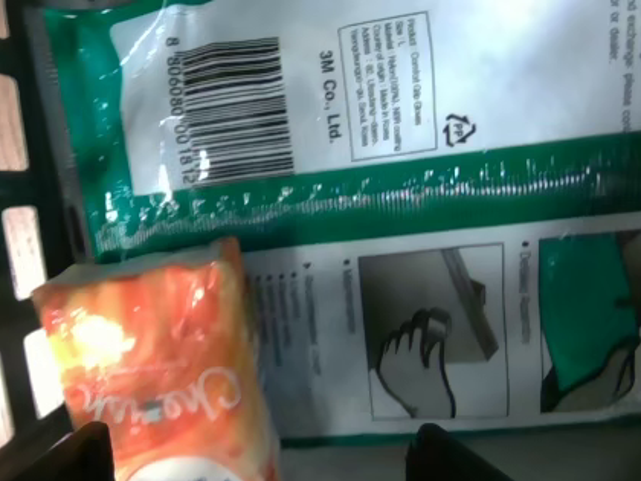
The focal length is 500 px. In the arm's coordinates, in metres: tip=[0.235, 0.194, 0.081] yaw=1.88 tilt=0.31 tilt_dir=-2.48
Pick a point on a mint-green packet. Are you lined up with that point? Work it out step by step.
Mint-green packet: at (614, 173)
Going straight down, the gripper lands at: (265, 391)
Gap right in the image ≈ 0.085 m
Gap up in the image ≈ 0.055 m
Image right, in the arm's axes = (cos(yaw), sin(yaw)) = (cos(1.88), sin(1.88)) = (-0.304, 0.953)
Image up, in the arm's axes = (-sin(yaw), cos(yaw)) = (-0.953, -0.304)
Move = gap right * image right + gap up * image up = 0.085 * (-0.304, 0.953) + 0.055 * (-0.953, -0.304) = (-0.078, 0.064) m
Target = tip + move = (0.235, 0.194) + (-0.078, 0.064) = (0.157, 0.258) m
Length of the move = sqrt((-0.078)^2 + 0.064^2) = 0.101 m
Lined up (within 0.02 m)? 0.101 >= 0.02, so no
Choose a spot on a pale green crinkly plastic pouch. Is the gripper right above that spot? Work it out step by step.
Pale green crinkly plastic pouch: at (286, 122)
Going straight down, the gripper lands at: (265, 391)
Gap right in the image ≈ 0.003 m
Gap up in the image ≈ 0.067 m
Image right, in the arm's axes = (cos(yaw), sin(yaw)) = (cos(1.88), sin(1.88)) = (-0.304, 0.953)
Image up, in the arm's axes = (-sin(yaw), cos(yaw)) = (-0.953, -0.304)
Move = gap right * image right + gap up * image up = 0.003 * (-0.304, 0.953) + 0.067 * (-0.953, -0.304) = (-0.065, -0.018) m
Target = tip + move = (0.235, 0.194) + (-0.065, -0.018) = (0.170, 0.176) m
Length of the move = sqrt((-0.065)^2 + (-0.018)^2) = 0.067 m
Lined up (within 0.02 m)? 0.067 >= 0.02, so no
